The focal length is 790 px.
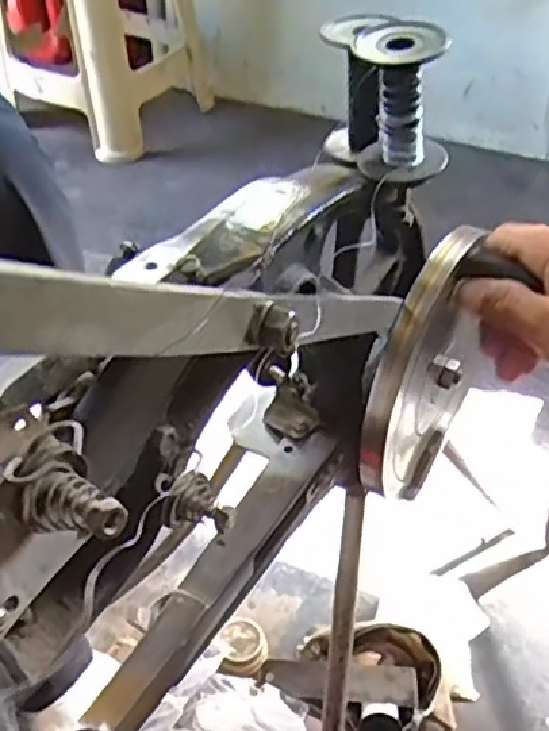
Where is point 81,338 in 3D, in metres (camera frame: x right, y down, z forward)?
(-0.049, -0.006, 0.208)

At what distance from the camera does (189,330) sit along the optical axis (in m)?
0.254

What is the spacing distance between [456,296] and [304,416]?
0.371 ft

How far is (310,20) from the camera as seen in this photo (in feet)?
4.804

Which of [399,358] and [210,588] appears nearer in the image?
[210,588]

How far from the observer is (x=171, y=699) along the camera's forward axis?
659 mm

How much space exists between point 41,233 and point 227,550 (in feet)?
1.300

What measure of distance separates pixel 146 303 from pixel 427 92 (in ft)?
4.628

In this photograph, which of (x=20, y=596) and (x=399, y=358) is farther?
(x=399, y=358)

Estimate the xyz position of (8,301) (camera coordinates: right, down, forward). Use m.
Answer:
(-0.058, -0.013, 0.182)

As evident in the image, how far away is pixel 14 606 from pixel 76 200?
129.1cm

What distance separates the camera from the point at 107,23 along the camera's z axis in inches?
52.76

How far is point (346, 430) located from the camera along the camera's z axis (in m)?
0.477

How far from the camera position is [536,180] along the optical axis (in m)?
1.607

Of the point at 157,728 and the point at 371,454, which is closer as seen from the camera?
the point at 371,454

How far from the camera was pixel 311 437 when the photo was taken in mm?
461

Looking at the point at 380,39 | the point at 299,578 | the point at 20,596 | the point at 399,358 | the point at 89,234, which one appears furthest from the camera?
the point at 89,234

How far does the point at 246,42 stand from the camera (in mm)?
1557

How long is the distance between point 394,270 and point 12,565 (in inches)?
11.78

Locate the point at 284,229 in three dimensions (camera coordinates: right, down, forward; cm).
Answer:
(0.5, -5.2, 31.4)

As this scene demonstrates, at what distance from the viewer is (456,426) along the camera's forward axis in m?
1.077

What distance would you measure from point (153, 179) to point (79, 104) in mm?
169

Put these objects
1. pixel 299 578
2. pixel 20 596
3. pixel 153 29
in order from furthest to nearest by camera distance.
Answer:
pixel 153 29 > pixel 299 578 > pixel 20 596
